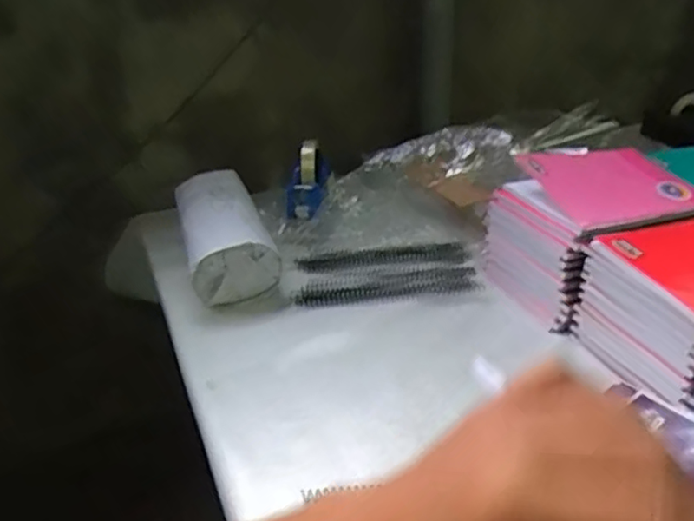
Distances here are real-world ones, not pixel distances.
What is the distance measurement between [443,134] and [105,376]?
0.761 metres

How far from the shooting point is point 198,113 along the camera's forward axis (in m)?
0.984

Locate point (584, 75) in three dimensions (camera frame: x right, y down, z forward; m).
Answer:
(0.496, -0.387, 1.303)

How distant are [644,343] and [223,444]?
16.73 inches

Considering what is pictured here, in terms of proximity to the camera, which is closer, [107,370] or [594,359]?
[594,359]

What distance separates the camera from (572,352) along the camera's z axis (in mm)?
691

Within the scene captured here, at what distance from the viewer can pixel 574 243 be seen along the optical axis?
0.662 metres

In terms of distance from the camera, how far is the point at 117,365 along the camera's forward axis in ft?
3.783

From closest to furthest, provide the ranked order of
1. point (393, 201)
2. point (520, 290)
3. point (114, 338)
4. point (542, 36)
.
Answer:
point (520, 290)
point (393, 201)
point (114, 338)
point (542, 36)

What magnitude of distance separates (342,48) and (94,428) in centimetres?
89.0

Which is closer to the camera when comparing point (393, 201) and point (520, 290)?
point (520, 290)

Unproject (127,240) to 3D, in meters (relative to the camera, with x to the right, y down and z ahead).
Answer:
(-0.361, -0.032, 1.025)

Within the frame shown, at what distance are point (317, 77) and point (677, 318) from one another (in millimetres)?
885

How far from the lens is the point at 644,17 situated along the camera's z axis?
1.306 meters

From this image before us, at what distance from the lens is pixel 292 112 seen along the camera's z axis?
127.8 cm

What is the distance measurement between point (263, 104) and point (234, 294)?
0.530m

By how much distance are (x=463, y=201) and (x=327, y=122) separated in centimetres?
58.9

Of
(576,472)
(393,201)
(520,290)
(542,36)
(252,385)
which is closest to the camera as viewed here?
(576,472)

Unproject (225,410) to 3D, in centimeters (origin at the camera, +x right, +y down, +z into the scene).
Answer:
(-11.9, 14.7, 61.2)

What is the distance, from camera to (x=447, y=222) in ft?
2.867

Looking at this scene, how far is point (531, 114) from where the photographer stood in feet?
4.205

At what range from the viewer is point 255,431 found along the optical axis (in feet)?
2.049

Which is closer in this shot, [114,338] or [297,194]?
[297,194]
